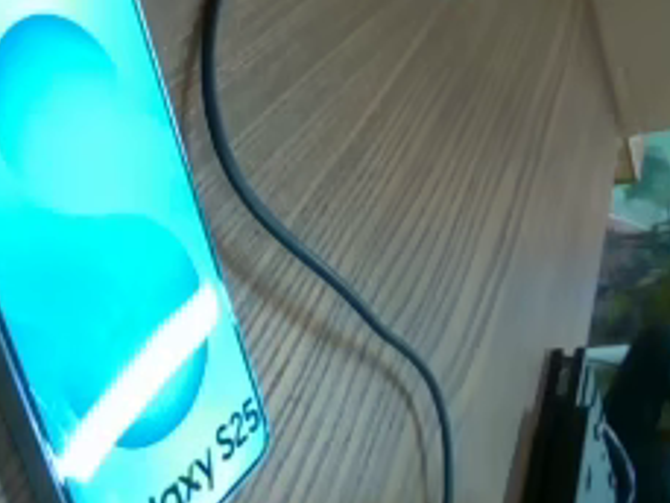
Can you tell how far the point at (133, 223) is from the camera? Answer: That's 21.0 cm.
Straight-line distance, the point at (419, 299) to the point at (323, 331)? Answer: 8.4 cm
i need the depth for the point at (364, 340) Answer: The depth is 32.6 cm.
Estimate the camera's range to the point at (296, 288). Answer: Depth: 28.8 cm.
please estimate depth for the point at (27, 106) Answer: Looks like 18.7 cm.
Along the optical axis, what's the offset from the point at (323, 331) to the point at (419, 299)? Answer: Just about 7.5 cm.
